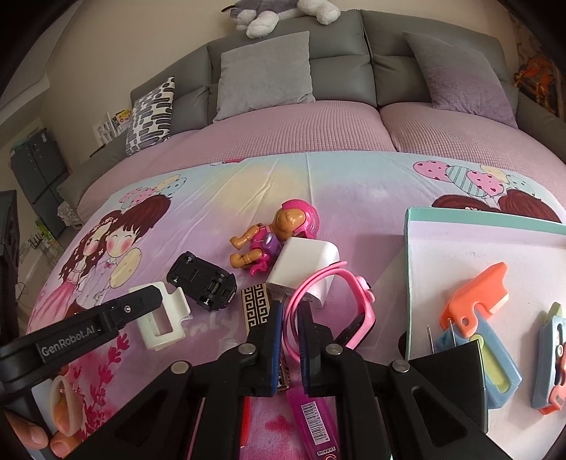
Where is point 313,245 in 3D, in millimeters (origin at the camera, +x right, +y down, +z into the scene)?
(19, -3, 157)

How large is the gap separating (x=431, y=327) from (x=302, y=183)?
21.0 centimetres

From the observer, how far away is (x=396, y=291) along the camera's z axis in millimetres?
143

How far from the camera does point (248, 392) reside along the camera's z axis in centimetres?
6.4

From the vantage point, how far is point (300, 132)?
0.420 m

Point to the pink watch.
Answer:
[353, 308]

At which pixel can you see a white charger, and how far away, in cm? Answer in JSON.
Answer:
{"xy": [304, 262], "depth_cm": 15.1}

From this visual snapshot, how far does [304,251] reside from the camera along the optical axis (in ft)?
0.511

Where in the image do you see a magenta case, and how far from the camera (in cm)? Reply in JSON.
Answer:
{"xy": [314, 421], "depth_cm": 9.1}

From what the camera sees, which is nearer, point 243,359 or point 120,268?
point 243,359

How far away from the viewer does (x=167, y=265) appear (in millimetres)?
215

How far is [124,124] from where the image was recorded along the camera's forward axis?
1.222 m

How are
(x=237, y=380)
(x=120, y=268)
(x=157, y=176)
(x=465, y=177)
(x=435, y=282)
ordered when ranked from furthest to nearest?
(x=157, y=176)
(x=120, y=268)
(x=465, y=177)
(x=435, y=282)
(x=237, y=380)

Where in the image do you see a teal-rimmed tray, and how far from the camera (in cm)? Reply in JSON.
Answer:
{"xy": [460, 216], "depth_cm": 13.8}

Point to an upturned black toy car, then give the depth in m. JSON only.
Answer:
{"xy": [203, 283], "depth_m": 0.164}

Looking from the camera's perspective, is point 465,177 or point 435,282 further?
point 465,177

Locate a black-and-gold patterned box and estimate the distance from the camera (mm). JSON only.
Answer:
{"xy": [256, 308], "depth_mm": 148}

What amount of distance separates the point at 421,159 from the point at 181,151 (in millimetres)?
627

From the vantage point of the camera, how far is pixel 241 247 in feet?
0.596

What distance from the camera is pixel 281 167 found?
303 mm

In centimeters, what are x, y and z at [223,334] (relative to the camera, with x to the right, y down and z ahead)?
(-4.9, 6.4, 15.3)

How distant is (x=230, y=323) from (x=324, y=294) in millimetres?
76

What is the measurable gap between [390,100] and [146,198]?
88.5 cm
